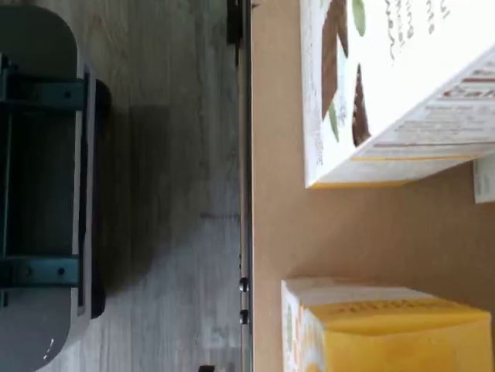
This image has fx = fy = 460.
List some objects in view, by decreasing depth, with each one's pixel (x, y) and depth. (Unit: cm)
yellow and white box: [329, 325], 12.2 cm
yellow and white box: [394, 91], 10.7 cm

